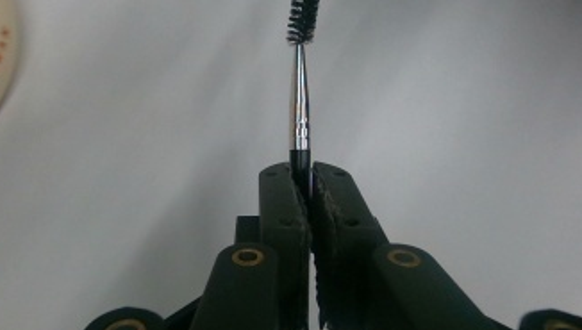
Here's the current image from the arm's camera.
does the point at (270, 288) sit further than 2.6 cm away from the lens Yep.
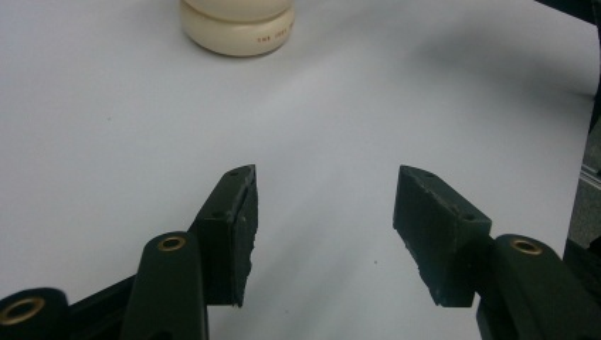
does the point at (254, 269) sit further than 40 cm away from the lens Nope.
